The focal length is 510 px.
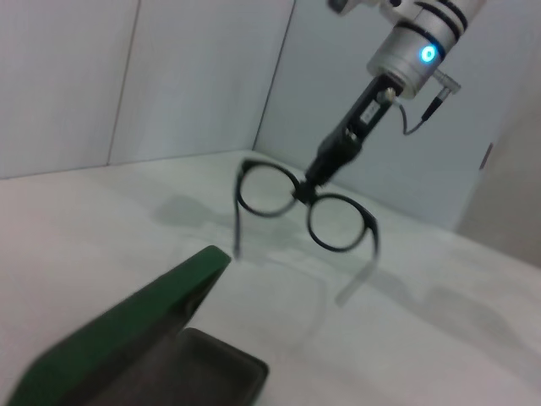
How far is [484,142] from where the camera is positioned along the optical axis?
815 millimetres

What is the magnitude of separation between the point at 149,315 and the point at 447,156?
0.701 meters

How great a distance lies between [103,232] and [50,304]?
0.130 metres

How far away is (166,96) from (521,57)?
0.520m

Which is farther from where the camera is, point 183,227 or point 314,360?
point 183,227

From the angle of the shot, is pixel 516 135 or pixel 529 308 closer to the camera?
pixel 529 308

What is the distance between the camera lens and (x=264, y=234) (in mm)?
596

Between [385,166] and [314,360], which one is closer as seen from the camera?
[314,360]

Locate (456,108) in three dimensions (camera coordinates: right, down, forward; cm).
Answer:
(30.1, -15.3, 81.8)

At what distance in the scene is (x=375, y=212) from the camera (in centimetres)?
83.6

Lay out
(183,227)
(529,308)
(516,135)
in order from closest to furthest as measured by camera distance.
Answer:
(183,227), (529,308), (516,135)

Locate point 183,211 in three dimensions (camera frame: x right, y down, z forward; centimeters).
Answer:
(-9.3, 0.6, 58.9)

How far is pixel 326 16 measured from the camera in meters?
0.881

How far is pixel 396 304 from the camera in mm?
528

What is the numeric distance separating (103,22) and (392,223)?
50.2 centimetres

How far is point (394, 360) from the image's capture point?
42.3cm

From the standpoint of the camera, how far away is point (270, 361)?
0.372 m

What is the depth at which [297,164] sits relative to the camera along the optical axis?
0.954 metres

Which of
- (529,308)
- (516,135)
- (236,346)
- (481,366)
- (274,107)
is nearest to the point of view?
(236,346)

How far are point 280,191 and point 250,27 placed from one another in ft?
0.856

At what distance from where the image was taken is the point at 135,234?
0.497 metres

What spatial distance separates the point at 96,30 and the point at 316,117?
468mm

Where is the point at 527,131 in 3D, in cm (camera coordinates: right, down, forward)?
(40.6, -11.5, 80.6)
